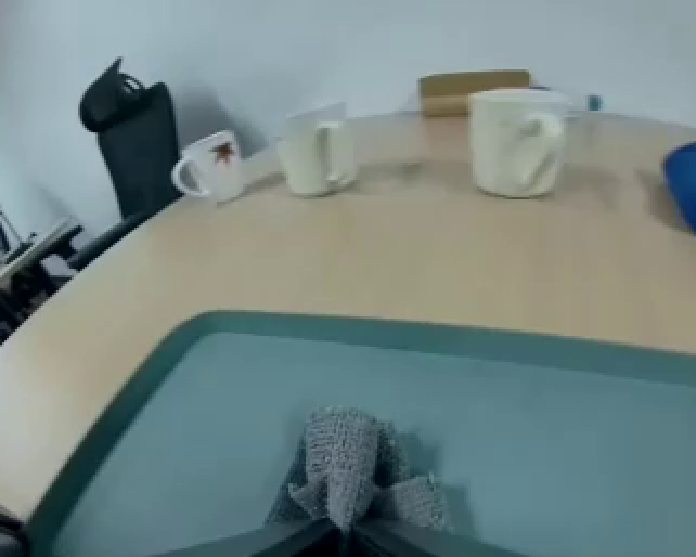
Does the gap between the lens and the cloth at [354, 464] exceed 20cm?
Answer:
nope
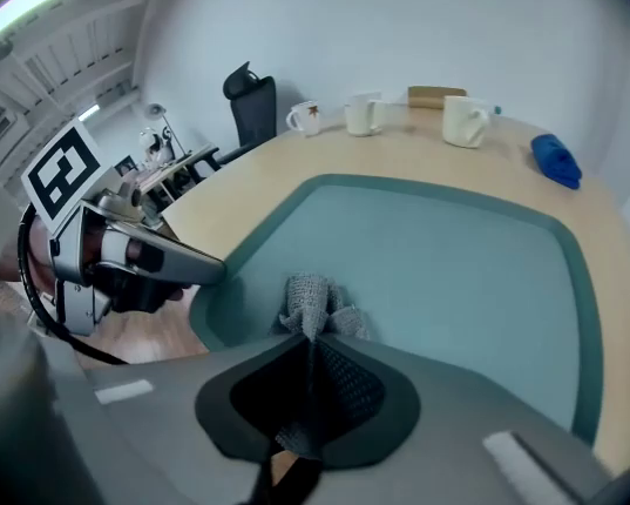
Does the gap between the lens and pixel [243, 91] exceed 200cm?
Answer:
nope
